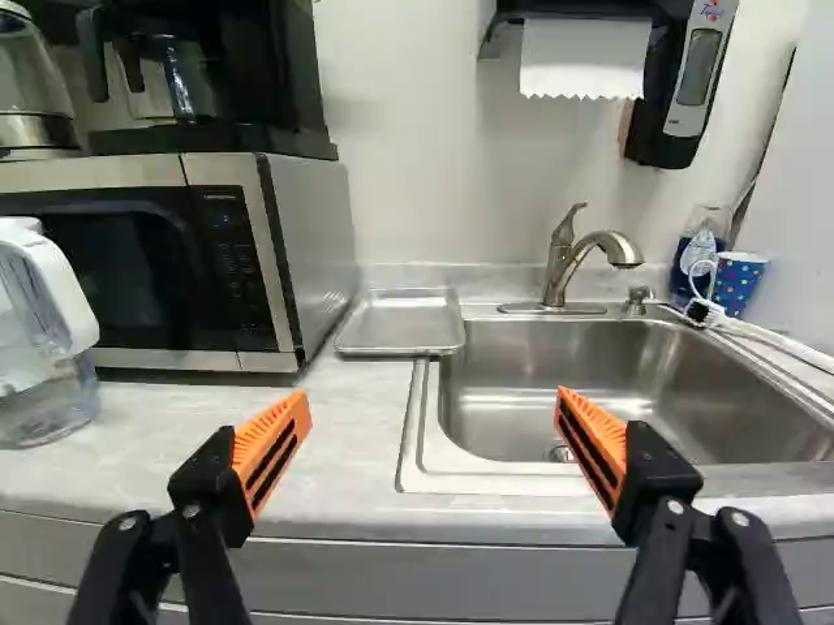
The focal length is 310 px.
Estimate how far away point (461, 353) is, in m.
0.624
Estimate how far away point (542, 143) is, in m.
0.703
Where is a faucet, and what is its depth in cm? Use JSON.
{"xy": [575, 261], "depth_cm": 64.2}
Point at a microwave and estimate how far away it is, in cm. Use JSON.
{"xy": [197, 253], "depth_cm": 39.1}
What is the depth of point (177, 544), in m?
0.094
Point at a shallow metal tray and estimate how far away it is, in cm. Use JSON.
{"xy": [402, 324], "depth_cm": 66.2}
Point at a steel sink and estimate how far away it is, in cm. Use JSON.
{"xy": [585, 384], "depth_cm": 75.0}
